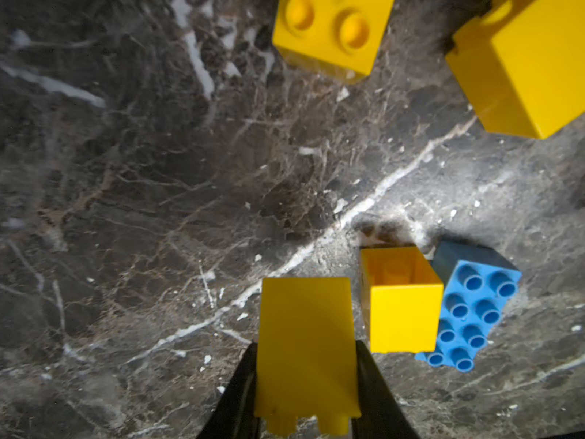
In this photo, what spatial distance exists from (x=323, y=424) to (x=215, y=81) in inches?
5.11

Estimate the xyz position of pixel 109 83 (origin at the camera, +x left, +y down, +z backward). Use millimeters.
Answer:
(87, -61, -119)

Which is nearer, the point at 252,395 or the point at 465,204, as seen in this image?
the point at 252,395

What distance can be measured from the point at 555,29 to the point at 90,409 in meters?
0.360

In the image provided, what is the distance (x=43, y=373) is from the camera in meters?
0.208

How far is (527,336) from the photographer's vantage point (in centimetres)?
15.1

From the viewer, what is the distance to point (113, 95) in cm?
12.1

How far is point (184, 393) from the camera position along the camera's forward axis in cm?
20.1

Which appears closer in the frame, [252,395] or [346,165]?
[252,395]

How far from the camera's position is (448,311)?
0.402ft

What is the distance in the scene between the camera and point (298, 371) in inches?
2.98

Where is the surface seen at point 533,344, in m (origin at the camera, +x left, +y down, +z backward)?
(-0.154, 0.074, -0.153)

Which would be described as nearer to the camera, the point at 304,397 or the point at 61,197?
the point at 304,397

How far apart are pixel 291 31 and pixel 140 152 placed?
3.96 inches

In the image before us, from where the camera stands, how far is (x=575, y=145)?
10.9 cm

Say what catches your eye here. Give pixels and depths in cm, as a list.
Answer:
- blue brick (471, 307): 12.5 cm

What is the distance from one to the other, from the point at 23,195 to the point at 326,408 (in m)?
0.192

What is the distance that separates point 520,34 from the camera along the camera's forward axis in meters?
0.073
